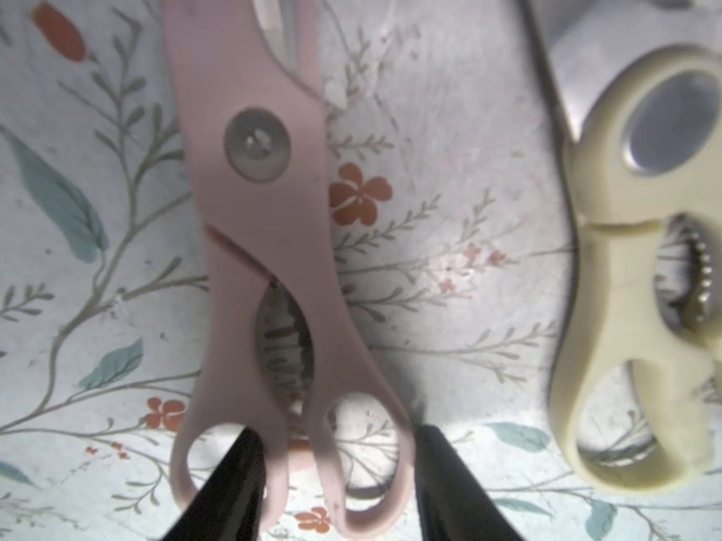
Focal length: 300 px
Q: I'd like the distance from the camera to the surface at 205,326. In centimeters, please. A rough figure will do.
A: 8 cm
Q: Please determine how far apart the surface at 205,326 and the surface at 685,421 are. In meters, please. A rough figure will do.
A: 0.14 m
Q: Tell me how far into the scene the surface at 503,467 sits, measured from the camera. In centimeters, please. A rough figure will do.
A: 11 cm
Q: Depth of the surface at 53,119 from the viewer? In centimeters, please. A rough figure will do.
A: 6 cm
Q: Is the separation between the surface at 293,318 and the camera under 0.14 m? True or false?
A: true
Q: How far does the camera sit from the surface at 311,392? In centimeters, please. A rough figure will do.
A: 8 cm
